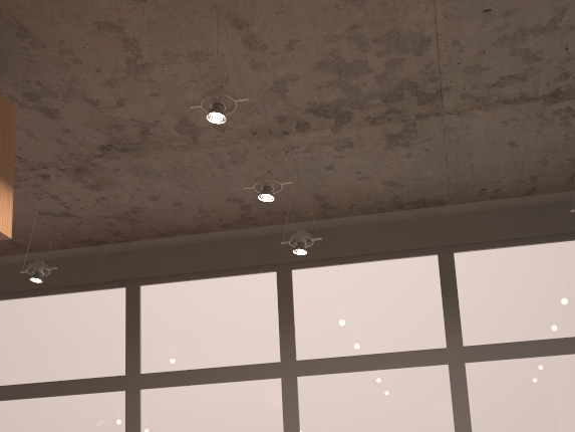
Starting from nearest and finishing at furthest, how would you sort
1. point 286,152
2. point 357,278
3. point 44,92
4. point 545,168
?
point 44,92 < point 286,152 < point 545,168 < point 357,278

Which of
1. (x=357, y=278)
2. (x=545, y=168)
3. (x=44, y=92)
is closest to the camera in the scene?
(x=44, y=92)

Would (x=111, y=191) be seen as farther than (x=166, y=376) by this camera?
No

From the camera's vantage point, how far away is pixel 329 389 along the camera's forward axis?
17.5 feet

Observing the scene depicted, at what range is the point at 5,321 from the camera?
19.4 feet

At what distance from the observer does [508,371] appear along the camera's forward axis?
16.9 feet

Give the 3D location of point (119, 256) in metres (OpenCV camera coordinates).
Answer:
(-1.11, 0.27, 5.87)

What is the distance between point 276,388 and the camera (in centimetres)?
540

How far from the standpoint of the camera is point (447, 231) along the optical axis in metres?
5.47

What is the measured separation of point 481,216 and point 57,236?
271 centimetres

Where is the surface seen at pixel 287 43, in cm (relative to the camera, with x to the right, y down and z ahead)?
(0, -71, 375)

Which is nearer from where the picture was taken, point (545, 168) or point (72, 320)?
point (545, 168)

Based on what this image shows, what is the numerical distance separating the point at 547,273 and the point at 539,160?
2.42ft

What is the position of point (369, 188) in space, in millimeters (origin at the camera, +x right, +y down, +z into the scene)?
(486, -159, 5264)

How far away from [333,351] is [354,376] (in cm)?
20

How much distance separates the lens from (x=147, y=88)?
405cm

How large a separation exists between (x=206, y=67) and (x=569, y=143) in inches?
82.0

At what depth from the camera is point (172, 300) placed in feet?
18.8

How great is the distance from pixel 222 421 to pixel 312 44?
2613 mm

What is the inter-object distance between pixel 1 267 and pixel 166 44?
115 inches

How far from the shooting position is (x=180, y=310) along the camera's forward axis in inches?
224

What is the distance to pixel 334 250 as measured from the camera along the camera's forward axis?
18.3ft

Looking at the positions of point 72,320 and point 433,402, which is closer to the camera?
point 433,402
